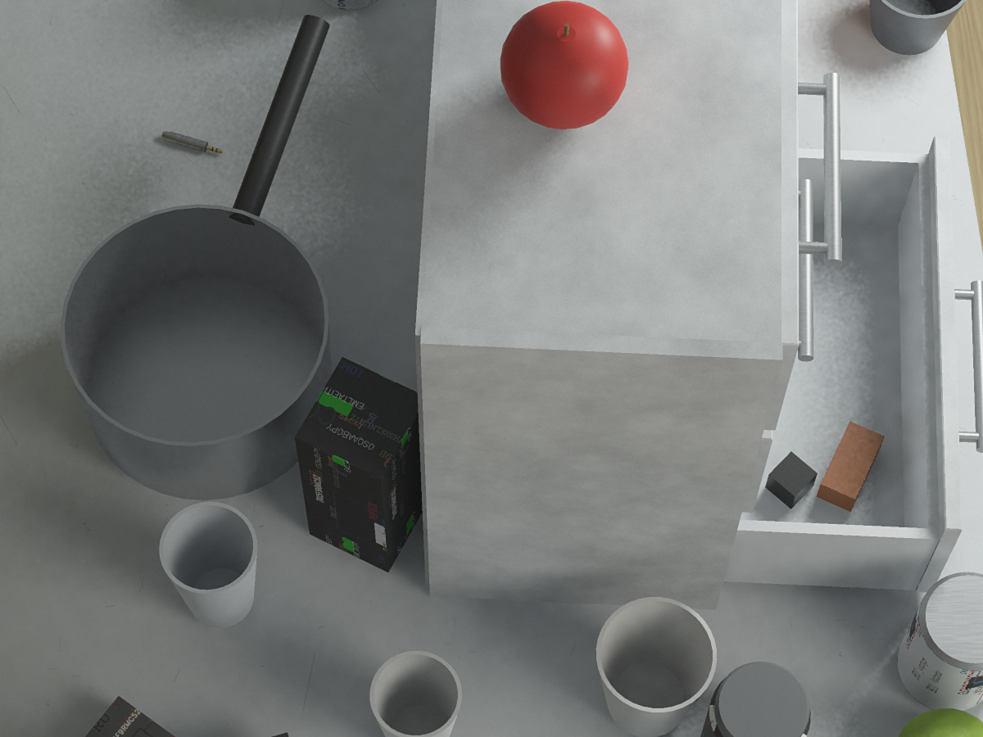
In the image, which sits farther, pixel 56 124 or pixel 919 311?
pixel 56 124

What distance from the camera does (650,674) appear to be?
76.32 inches

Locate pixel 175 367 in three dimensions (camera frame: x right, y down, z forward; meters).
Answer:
(-0.249, -0.001, 2.040)

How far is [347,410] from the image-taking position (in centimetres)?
182.1

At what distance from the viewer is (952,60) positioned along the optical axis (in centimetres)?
293.7

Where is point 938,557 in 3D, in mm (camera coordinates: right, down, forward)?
(326, 138, 1888)

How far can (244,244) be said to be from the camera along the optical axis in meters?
2.016

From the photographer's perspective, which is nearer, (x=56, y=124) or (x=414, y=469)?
(x=414, y=469)

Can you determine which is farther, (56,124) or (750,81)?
(56,124)

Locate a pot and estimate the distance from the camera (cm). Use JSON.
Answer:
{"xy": [205, 329], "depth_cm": 205.3}

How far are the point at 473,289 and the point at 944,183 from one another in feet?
1.734

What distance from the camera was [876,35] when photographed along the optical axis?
216.7cm

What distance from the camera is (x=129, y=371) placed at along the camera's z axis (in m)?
2.038

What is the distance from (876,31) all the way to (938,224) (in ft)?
0.925

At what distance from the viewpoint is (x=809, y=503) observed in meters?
1.986

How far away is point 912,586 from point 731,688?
225 mm

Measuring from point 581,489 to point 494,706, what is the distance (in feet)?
0.827

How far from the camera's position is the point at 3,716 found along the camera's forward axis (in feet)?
6.314
